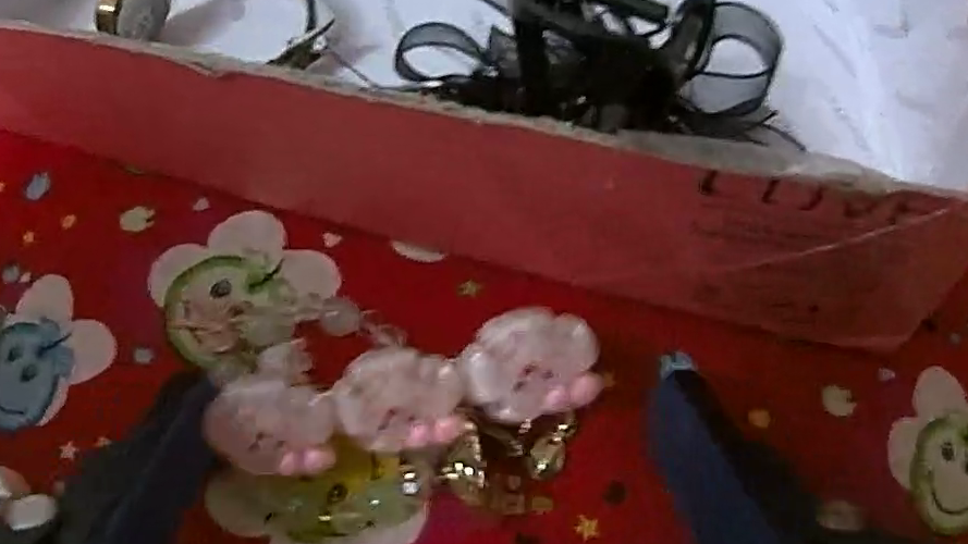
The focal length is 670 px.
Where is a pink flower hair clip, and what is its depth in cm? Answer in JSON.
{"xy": [399, 403], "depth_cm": 10.5}
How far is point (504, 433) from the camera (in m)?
0.116
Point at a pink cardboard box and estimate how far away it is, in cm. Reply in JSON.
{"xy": [538, 197], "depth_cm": 11.1}
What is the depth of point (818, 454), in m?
0.109
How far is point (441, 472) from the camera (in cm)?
11.3
